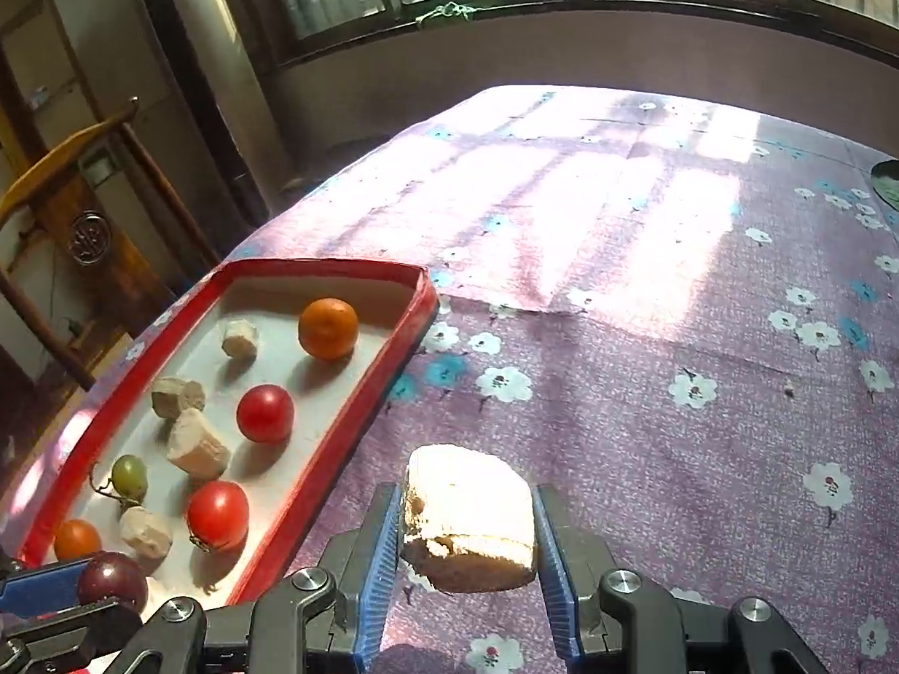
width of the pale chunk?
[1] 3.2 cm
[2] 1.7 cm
[1] 3.2 cm
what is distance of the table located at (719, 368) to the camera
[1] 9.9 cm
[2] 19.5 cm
[2] 19.5 cm
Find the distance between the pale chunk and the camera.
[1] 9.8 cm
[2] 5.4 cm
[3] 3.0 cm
[1] 9.8 cm
